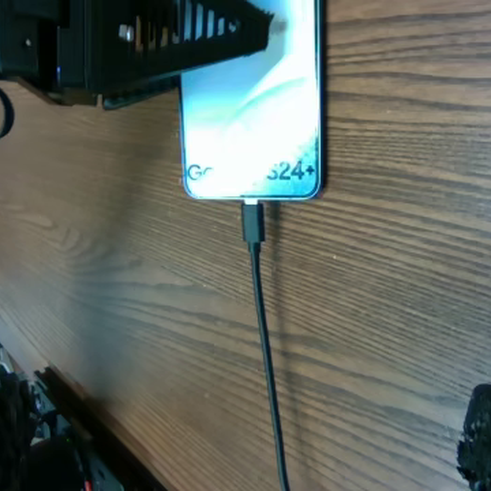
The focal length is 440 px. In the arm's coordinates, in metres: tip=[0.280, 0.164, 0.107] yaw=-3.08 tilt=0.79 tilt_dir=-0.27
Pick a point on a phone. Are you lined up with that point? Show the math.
Phone: at (253, 108)
Going straight down, the gripper lands at: (457, 289)
Gap right in the picture ≈ -0.102 m
Gap up in the picture ≈ 0.076 m
Picture right, in the arm's axes = (cos(yaw), sin(yaw)) = (cos(-3.08), sin(-3.08)) = (-0.998, -0.062)
Picture up, in the arm's axes = (-sin(yaw), cos(yaw)) = (0.062, -0.998)
Move = gap right * picture right + gap up * picture up = -0.102 * (-0.998, -0.062) + 0.076 * (0.062, -0.998) = (0.107, -0.070) m
Goal = tip + move = (0.280, 0.164) + (0.107, -0.070) = (0.387, 0.094) m
Distance to move = sqrt(0.107^2 + (-0.070)^2) = 0.128 m
Lined up (within 0.02 m)? 0.128 >= 0.02, so no
